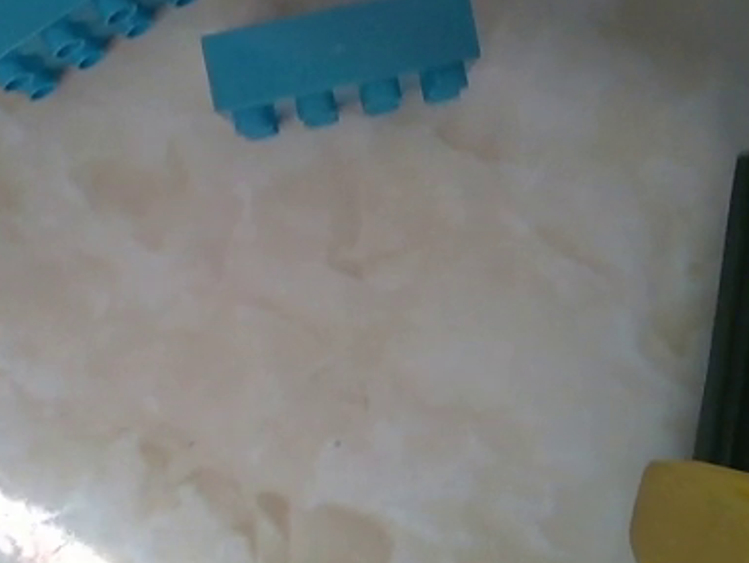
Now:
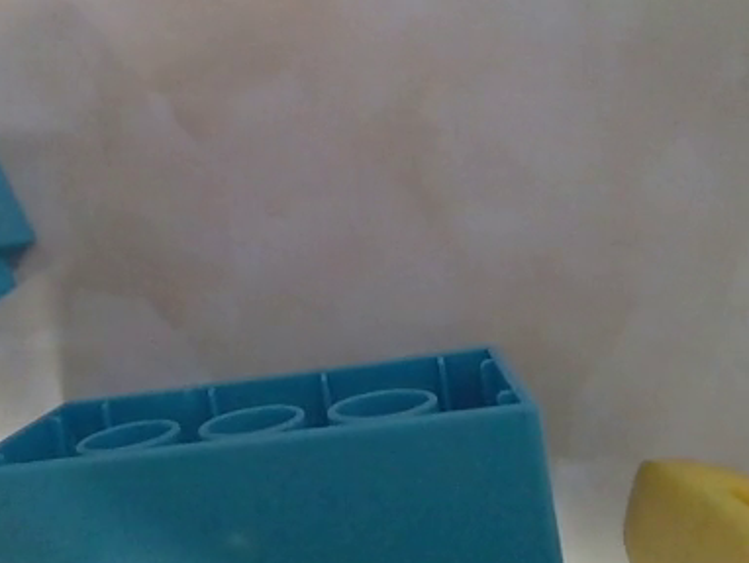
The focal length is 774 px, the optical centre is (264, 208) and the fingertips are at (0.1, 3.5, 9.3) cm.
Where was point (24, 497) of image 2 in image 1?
[238, 39]
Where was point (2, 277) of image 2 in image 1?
out of view
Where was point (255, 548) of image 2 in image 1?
[347, 50]
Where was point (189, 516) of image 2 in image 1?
[315, 40]
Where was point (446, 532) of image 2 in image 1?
[427, 33]
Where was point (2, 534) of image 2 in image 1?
[228, 54]
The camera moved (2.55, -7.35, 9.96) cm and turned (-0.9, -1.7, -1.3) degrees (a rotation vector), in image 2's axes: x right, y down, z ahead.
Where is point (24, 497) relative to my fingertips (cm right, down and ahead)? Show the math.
Match in image 1: (238, 39)
Lens distortion: small
With the camera's turn undone = (238, 39) rotated by (0.9, 1.7, 1.3) degrees = (265, 26)
Parallax in y = 26 - 497 = -471 px
Pixels from centre = 26 - 208 = -182 px
Depth = (focal length * move down - pixels from centre * move ahead) / parallax = (774 * (-7.35) - (-182) * 9.96) / (-471) = (-5688.9 - (-1812.72)) / (-471) = -3876.18 / (-471) = 8.2 cm
Right of the camera = (x - centre x) * depth / focal length = (24 - 264) * 8.2 / 774 = -2.5 cm
Down from the camera = (y - centre y) * depth / focal length = (497 - 208) * 8.2 / 774 = 3.1 cm
Offset = (right, down, depth) - fingertips = (-2.5, 3.1, 8.2) - (0.1, 3.5, 9.3) = (-2.6, -0.4, -1.1) cm
Would closing now pinch that exact spot? maybe
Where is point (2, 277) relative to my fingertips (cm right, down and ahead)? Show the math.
Match in image 1: out of view, so can't triangulate
Depth: about 10.8 cm
Right of the camera = (x - centre x) * depth / focal length = (2 - 264) * 10.8 / 774 = -3.7 cm
Down from the camera = (y - centre y) * depth / focal length = (277 - 208) * 10.8 / 774 = 1.0 cm
Offset = (right, down, depth) - fingertips = (-3.7, 1.0, 10.8) - (0.1, 3.5, 9.3) = (-3.8, -2.5, 1.5) cm
Would closing now pinch that exact spot? no
